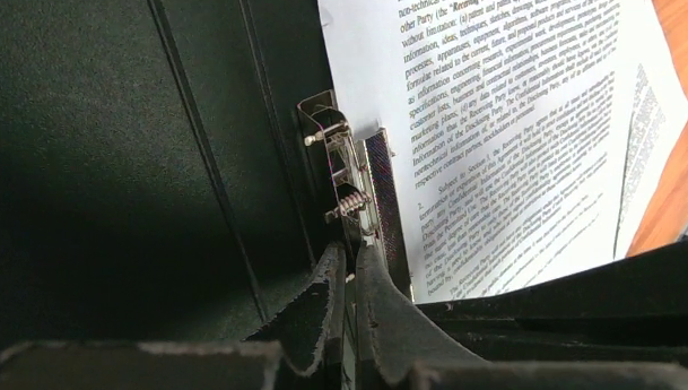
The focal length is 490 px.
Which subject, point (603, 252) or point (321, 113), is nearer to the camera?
point (321, 113)

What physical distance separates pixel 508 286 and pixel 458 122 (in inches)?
4.23

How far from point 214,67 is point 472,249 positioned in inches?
5.52

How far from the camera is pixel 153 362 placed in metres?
0.034

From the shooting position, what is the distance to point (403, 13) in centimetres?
14.5

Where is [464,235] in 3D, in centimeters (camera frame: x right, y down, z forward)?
(5.0, 1.7, 20.2)

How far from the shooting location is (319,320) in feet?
0.291

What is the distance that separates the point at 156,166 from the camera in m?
0.110

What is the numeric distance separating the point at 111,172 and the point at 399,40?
89 millimetres

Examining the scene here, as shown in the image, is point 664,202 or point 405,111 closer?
point 405,111

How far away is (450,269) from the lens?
0.661ft

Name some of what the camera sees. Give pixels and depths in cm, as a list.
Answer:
- metal clip (346,176): 14.6 cm

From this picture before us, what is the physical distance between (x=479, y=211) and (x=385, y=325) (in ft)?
0.420

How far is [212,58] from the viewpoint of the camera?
111mm

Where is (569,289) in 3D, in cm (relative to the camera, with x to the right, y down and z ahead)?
(6.2, 2.6, 13.3)

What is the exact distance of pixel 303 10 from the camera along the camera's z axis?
0.123 metres

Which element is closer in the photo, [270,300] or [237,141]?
[237,141]

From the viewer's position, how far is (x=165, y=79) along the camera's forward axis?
10.6cm
